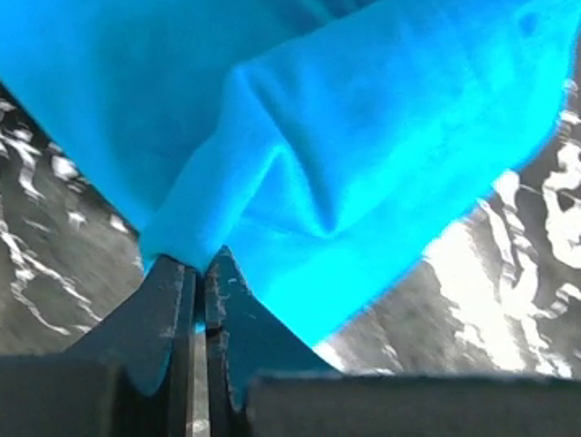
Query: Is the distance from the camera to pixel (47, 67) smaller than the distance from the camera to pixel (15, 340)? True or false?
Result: true
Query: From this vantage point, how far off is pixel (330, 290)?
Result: 7.9 inches
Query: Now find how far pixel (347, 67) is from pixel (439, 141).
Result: 1.2 inches
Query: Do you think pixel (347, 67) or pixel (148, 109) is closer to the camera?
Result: pixel (347, 67)
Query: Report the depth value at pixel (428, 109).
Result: 5.9 inches
